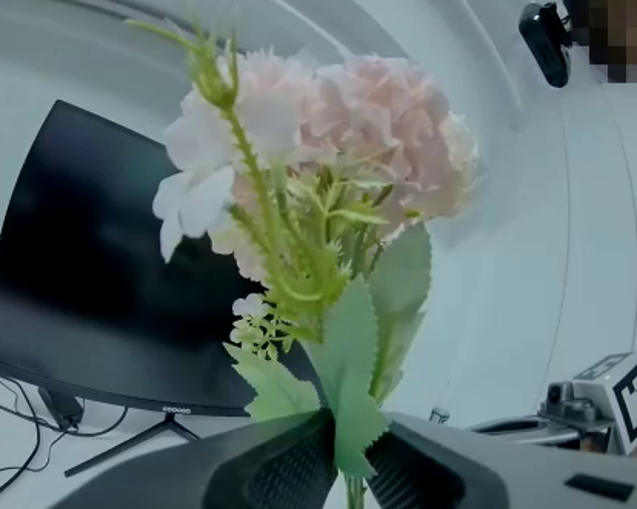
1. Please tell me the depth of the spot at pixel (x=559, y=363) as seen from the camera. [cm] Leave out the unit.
52.2
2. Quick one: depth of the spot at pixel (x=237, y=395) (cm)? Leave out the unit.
34.8
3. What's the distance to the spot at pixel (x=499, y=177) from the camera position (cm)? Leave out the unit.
103.9
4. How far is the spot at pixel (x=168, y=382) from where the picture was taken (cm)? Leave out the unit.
28.9
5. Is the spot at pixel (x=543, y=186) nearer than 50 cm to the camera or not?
nope
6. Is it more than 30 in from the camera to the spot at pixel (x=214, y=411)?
nope
